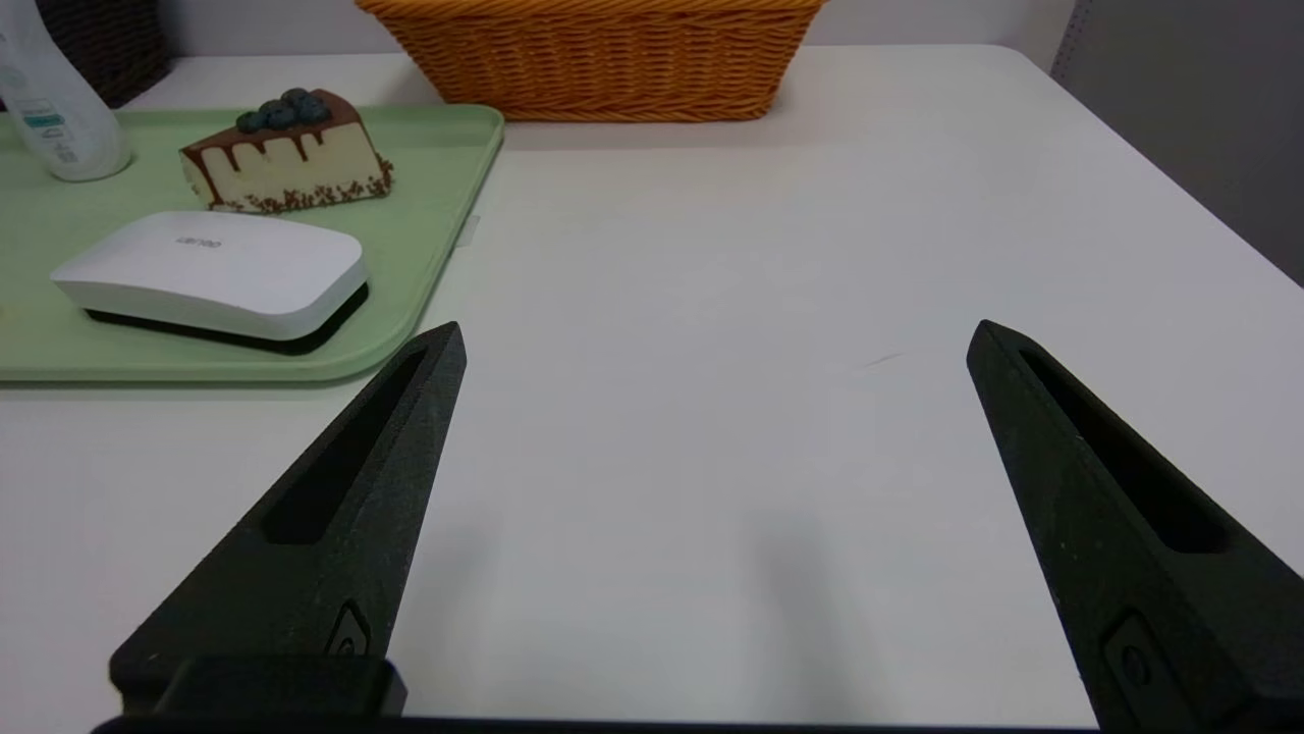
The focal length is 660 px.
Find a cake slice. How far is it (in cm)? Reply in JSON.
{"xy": [287, 161], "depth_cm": 35.0}
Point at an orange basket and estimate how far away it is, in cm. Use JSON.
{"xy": [550, 59], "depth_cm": 41.3}
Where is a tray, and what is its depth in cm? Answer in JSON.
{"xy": [441, 141], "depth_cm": 42.5}
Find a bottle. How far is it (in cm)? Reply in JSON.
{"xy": [65, 120], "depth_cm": 37.9}
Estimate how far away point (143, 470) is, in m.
0.235
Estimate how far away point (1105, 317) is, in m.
0.287
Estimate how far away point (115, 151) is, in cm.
40.5
